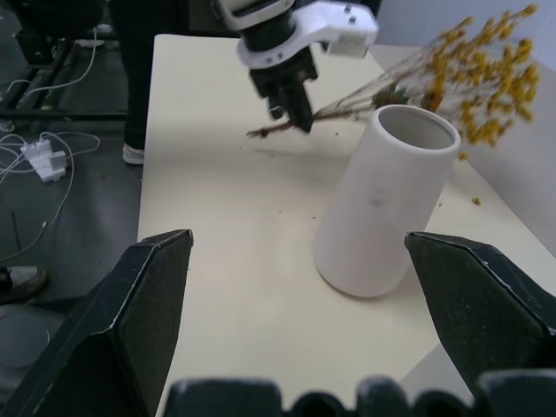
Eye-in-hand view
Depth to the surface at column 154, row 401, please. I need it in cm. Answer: About 7.1 cm from the camera.
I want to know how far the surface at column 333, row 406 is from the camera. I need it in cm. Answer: Maybe 5.0 cm.
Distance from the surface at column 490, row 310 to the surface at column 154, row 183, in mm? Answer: About 334 mm, straight-line.
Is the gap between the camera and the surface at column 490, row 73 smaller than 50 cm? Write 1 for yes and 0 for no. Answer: 1
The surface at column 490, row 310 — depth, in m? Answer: I'd estimate 0.069 m.
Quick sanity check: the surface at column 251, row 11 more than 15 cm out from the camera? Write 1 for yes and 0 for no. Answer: 1
